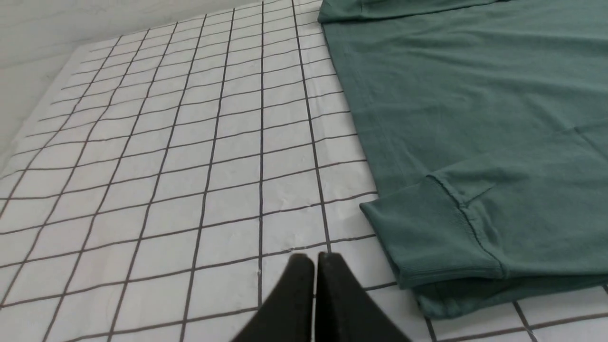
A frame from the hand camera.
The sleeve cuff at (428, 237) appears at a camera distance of 26.6 centimetres.
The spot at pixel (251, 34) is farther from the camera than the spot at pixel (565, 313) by 36.9 centimetres.
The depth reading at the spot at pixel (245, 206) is 33.7 centimetres.
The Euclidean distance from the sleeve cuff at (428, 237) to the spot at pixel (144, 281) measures 19.4 centimetres.
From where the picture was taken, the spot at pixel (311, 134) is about 39.2 centimetres away.
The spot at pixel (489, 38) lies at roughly 44.7 centimetres from the camera.
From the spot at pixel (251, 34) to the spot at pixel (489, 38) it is 30.9 centimetres.
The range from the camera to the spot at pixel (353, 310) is 8.4 centimetres.
